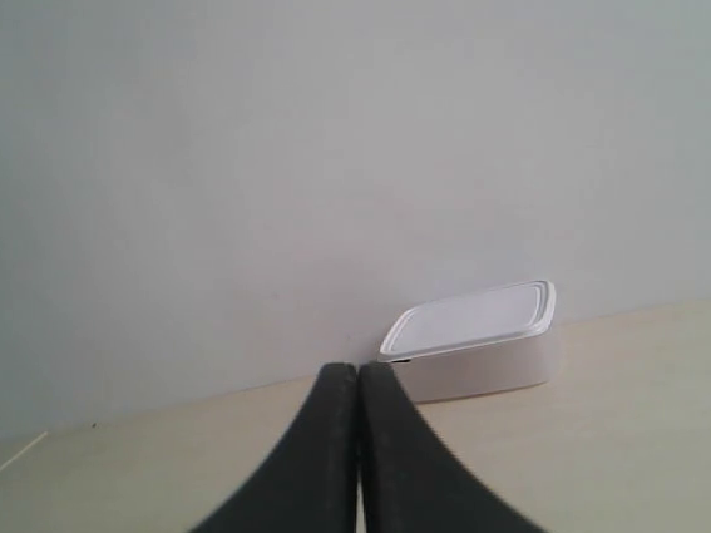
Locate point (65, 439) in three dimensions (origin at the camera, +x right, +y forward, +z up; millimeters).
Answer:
(-470, 1024, -280)

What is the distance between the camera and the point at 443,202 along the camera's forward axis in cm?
73.9

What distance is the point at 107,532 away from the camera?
689 millimetres

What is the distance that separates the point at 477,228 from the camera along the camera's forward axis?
741 millimetres

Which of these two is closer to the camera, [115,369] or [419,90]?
[419,90]

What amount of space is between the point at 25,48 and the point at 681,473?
0.865 m

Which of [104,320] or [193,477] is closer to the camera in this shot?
[193,477]

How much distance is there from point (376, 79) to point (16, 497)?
74.5 cm

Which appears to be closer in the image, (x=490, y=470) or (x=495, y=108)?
(x=490, y=470)

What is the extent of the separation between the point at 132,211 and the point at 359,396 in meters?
0.831

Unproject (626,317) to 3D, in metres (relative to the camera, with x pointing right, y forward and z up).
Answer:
(0.306, 0.709, -0.058)

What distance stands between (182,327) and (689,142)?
70.1 cm

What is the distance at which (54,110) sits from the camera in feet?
2.719

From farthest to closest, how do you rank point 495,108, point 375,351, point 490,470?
point 375,351, point 495,108, point 490,470

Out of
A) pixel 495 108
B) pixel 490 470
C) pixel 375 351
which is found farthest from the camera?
pixel 375 351

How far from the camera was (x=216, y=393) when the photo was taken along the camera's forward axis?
96.0cm

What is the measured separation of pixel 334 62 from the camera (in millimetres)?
704

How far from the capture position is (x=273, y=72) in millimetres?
728

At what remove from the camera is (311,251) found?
32.27 inches

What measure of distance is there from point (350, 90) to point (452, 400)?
14.50 inches

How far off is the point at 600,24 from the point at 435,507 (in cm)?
65.0

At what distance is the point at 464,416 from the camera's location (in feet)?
2.082

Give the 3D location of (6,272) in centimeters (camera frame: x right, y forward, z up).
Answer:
(-54.0, 96.5, -0.9)
